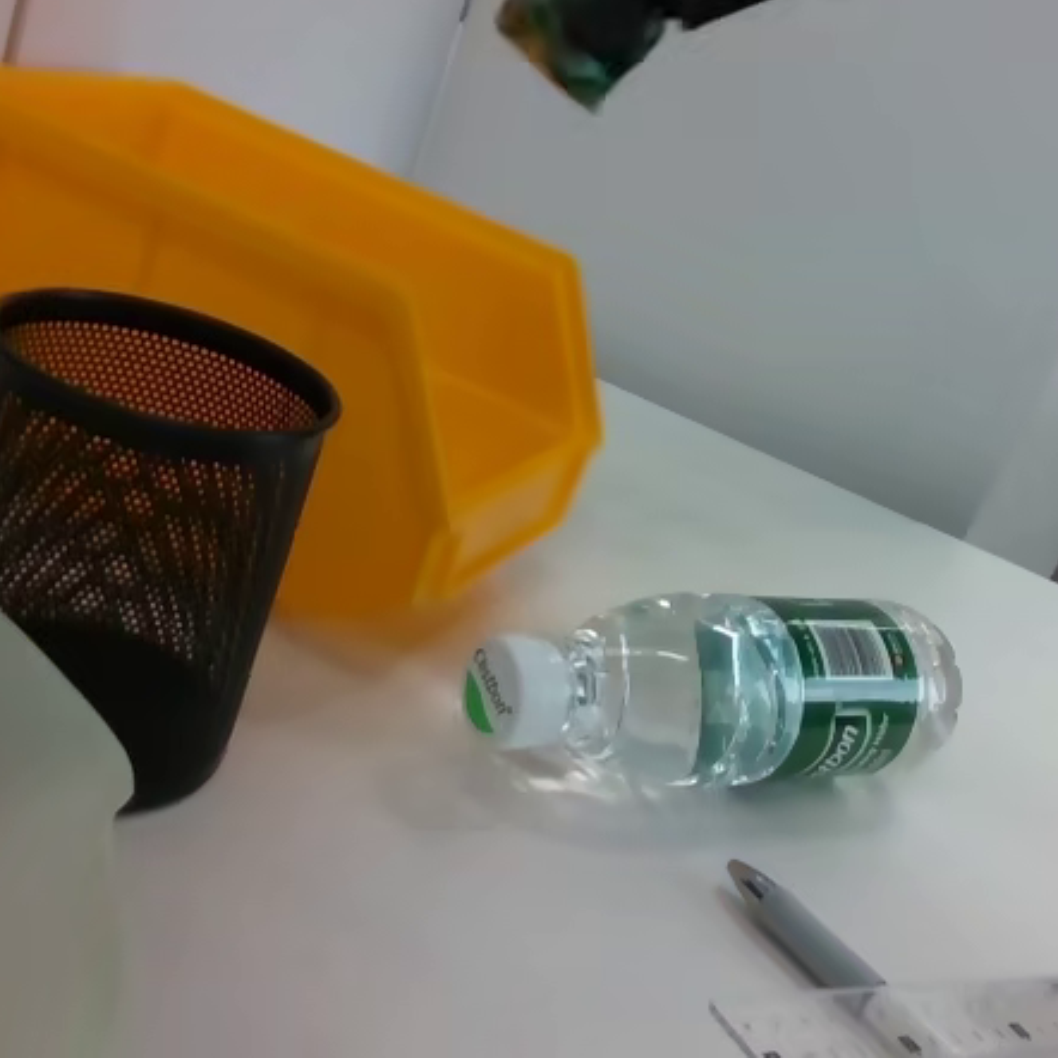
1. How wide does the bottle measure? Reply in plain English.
The width across the bottle works out to 58 mm.
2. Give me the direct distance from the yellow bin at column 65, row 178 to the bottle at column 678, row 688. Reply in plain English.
The yellow bin at column 65, row 178 and the bottle at column 678, row 688 sit about 242 mm from each other.
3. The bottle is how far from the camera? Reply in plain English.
The camera sees the bottle at a depth of 428 mm.
